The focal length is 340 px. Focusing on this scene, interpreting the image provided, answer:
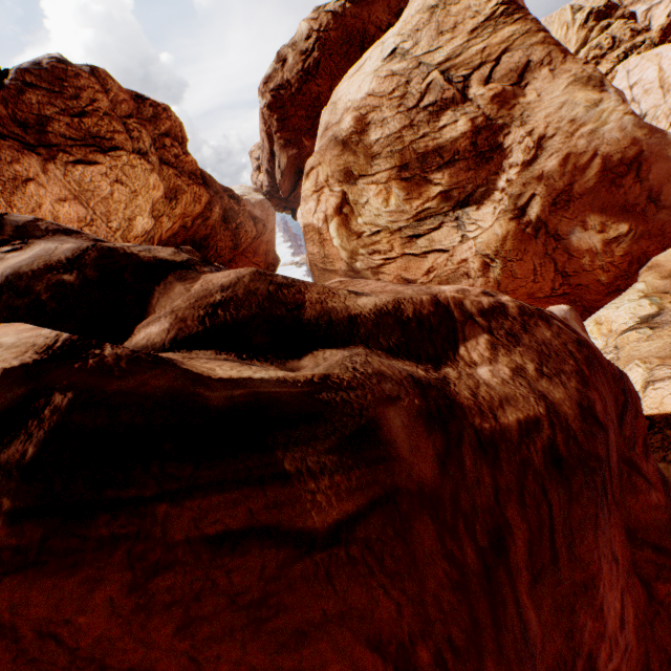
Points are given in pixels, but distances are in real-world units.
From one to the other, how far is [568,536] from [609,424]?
7.38 ft

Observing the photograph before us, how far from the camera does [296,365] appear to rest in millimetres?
5223

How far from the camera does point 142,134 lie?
25703 mm

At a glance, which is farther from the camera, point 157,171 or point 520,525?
point 157,171

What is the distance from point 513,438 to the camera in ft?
15.4

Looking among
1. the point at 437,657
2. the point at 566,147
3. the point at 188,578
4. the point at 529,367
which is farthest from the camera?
the point at 566,147

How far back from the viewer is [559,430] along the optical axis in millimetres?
4941

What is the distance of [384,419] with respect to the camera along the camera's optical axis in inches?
152

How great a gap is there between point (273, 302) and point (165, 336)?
175cm

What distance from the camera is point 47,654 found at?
1.95 metres

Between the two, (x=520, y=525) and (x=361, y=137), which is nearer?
(x=520, y=525)

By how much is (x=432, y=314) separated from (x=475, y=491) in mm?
3100

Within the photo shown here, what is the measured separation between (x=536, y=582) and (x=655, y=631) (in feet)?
12.5

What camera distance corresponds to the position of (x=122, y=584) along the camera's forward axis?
6.73 ft

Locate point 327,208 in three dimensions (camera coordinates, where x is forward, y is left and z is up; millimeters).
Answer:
(26844, 629, 10192)

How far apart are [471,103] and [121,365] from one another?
2769 centimetres

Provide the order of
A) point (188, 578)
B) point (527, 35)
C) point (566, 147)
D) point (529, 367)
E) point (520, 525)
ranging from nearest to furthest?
point (188, 578) < point (520, 525) < point (529, 367) < point (566, 147) < point (527, 35)

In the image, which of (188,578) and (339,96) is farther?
(339,96)

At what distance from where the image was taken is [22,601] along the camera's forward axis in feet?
6.27

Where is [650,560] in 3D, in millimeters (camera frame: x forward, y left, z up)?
(5938, -5576, -3980)

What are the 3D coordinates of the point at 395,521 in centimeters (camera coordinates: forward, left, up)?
(331, -59, -184)

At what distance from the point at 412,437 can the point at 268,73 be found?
53525mm

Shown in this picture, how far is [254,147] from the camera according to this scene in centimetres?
6956
